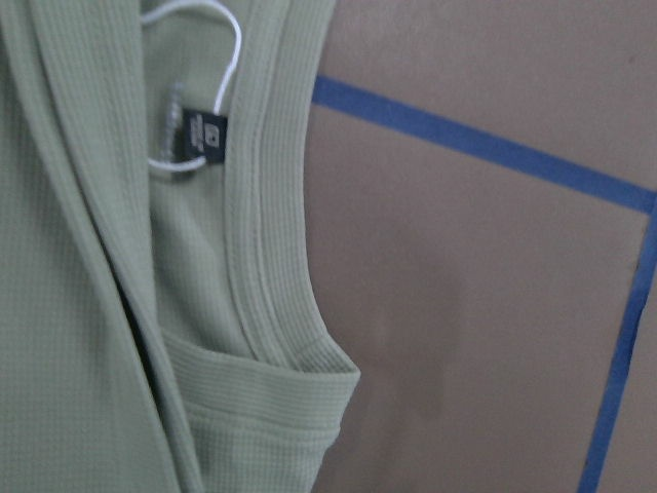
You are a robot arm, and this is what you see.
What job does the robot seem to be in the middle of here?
Probably handling or folding clothing
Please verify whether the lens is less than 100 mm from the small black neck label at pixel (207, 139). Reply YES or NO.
NO
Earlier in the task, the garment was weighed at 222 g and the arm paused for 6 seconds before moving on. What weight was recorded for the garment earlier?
222 g
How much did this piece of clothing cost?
Can't tell from the photo
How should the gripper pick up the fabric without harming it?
Pinch a fold of the cloth gently and lift slowly, without tugging on the white cord.
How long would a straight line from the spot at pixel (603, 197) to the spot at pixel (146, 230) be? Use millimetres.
180 mm
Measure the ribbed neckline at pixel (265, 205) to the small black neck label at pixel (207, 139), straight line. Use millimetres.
29 mm
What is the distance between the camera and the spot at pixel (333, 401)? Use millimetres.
166 mm
